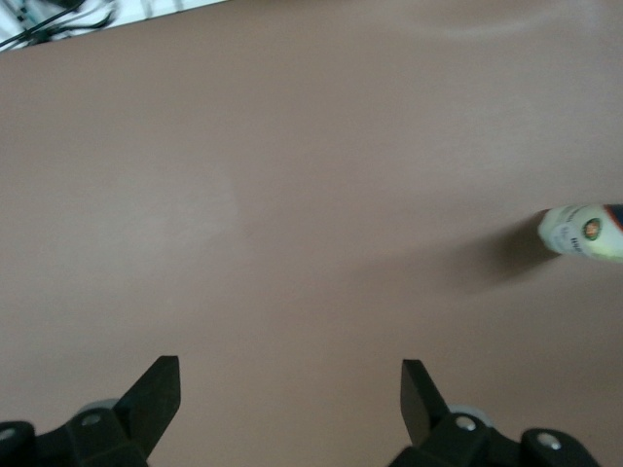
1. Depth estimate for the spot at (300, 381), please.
23.5 inches.
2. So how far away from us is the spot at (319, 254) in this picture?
23.0 inches.
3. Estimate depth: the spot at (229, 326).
23.3 inches.
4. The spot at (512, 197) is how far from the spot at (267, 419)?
20.5 inches.
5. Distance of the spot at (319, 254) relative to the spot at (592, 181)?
17.1 inches.
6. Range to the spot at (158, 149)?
22.5 inches.
